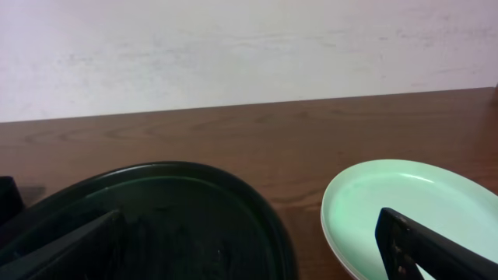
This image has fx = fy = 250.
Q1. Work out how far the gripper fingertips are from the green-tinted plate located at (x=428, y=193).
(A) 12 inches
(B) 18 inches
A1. A

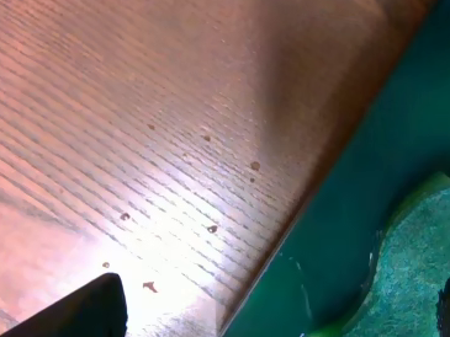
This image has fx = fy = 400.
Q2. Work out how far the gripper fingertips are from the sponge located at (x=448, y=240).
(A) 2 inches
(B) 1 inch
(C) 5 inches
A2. C

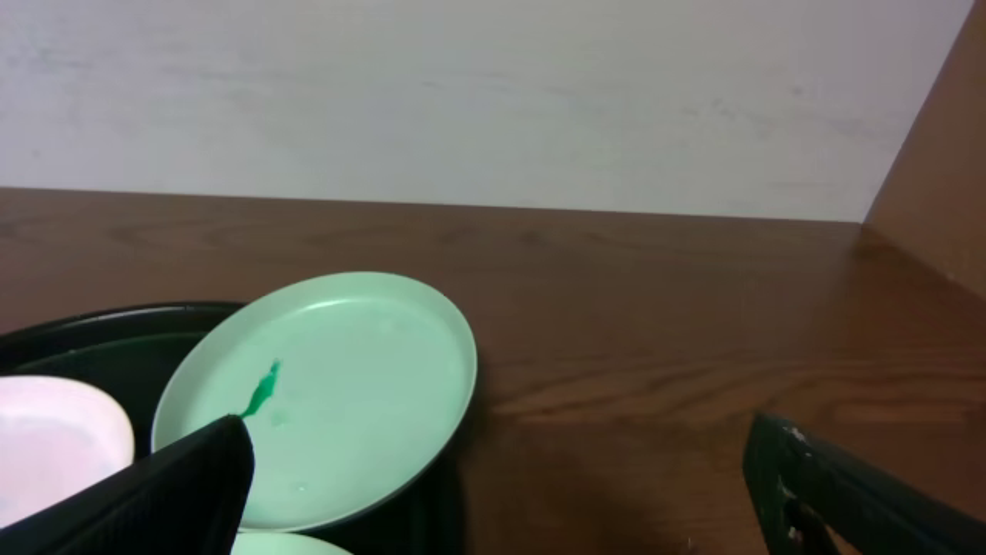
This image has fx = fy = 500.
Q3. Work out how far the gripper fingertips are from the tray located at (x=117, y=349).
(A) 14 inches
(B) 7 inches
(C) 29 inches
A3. A

